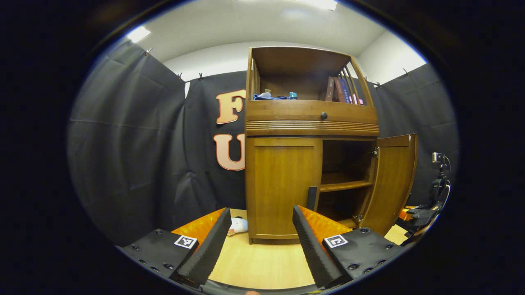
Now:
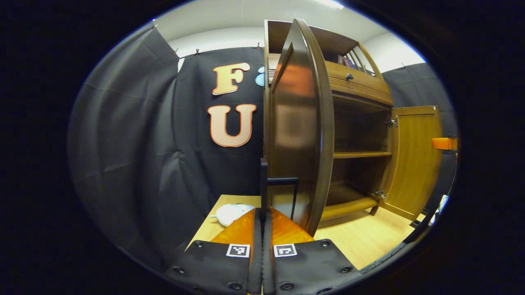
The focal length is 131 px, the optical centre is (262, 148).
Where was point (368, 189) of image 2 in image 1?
[351, 211]
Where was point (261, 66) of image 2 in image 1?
hidden
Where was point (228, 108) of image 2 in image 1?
[230, 137]
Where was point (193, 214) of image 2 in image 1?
hidden
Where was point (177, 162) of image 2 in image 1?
[190, 180]
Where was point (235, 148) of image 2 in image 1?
[237, 171]
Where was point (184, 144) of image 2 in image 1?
[195, 165]
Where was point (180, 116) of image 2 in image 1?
[191, 141]
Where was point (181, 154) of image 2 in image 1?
[193, 174]
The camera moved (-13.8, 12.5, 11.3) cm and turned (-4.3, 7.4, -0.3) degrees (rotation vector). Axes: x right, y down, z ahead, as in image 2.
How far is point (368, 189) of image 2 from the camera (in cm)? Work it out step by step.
Match in image 1: (351, 211)
Lens distortion: too large to triangulate
Depth ≈ 49.3 cm
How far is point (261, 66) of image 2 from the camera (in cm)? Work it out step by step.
Match in image 1: hidden, so can't triangulate
Depth ≈ 84.8 cm
